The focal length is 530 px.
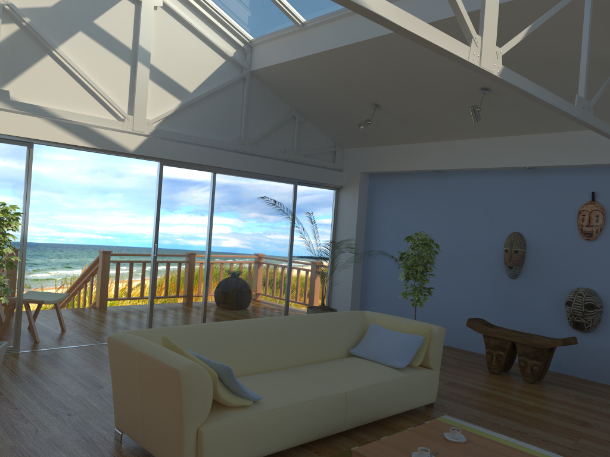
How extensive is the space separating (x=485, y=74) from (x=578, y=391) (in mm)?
3635

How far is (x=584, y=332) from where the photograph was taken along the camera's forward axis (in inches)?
215

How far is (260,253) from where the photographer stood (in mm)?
6855

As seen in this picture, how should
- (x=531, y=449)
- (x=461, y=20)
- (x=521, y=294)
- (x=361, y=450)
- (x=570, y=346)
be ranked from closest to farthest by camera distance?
(x=461, y=20) < (x=361, y=450) < (x=531, y=449) < (x=570, y=346) < (x=521, y=294)

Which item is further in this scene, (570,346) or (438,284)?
(438,284)

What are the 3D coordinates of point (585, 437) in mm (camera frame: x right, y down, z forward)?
(2013, 1504, 3794)

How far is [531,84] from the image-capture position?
3.11 metres

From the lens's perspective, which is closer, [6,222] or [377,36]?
[6,222]

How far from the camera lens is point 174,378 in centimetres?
263

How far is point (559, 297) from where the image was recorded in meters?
5.68

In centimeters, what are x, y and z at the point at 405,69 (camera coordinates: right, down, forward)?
(104, -164, 544)

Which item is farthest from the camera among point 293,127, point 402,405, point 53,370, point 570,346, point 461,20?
point 293,127

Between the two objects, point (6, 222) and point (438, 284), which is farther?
point (438, 284)

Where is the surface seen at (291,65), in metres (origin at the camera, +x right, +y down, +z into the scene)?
(-0.16, -1.89, 6.13)

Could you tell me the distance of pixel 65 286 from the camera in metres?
11.5

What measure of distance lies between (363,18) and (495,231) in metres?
2.89

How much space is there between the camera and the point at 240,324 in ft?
12.4

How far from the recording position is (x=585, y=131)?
5.38 metres

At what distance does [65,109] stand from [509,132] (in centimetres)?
468

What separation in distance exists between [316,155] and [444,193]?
6.14 feet

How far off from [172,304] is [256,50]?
3230mm

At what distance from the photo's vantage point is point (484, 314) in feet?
20.7

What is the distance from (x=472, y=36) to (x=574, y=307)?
3804mm
